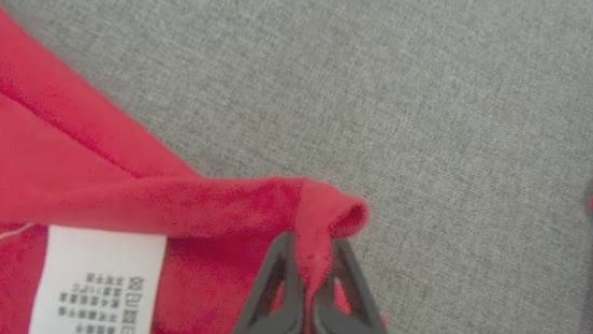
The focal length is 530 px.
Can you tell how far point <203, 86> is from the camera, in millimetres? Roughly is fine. 155 millimetres.
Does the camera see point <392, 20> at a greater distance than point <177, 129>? Yes.
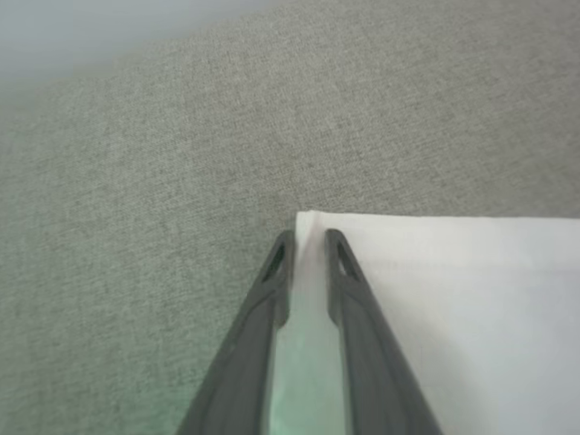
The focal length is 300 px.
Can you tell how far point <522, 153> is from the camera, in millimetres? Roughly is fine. 100 millimetres.
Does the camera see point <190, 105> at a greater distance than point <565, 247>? Yes.
